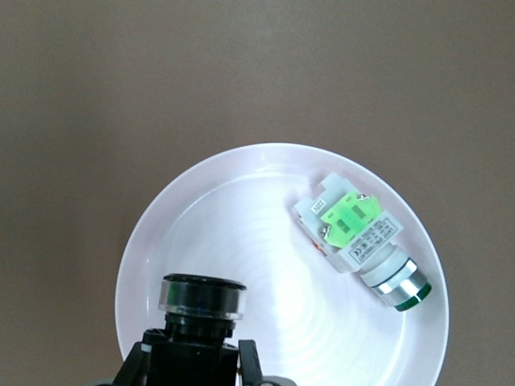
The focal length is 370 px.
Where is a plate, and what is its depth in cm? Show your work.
Pixel: (222, 221)
Edge pixels: (134, 229), (448, 313)
Size in the image = √((448 - 134)² + (313 - 229)²) = 325 px
True size ≈ 18.1 cm
Distance from the camera = focal length × true size / size in the image = 370 × 18.1 / 325 = 20.6 cm
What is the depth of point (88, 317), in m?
0.224
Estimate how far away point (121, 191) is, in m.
0.235
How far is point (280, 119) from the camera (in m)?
0.238
